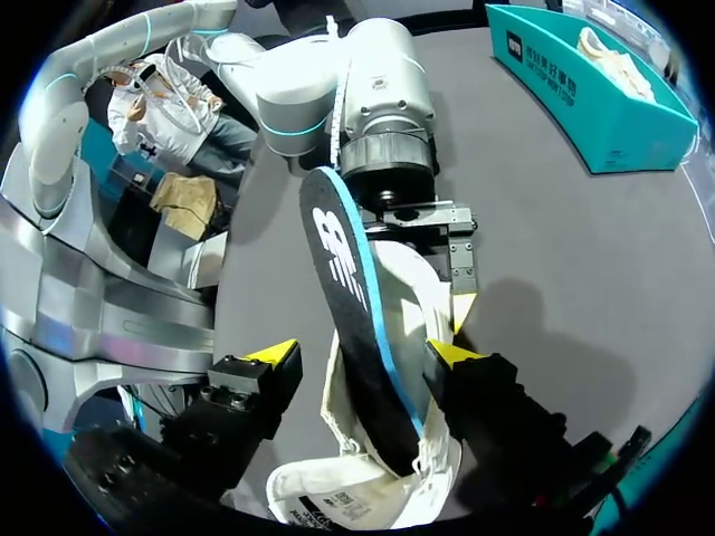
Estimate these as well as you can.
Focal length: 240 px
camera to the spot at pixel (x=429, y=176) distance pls 14.7 cm
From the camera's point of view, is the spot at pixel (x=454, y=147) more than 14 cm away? Yes
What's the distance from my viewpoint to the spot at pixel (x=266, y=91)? 19.8 cm
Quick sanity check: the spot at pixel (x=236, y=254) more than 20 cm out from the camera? Yes
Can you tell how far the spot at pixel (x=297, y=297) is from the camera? 29.7 cm
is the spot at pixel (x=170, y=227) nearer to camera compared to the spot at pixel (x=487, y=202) No
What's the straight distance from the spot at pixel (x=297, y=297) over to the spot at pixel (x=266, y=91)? 25.6 cm
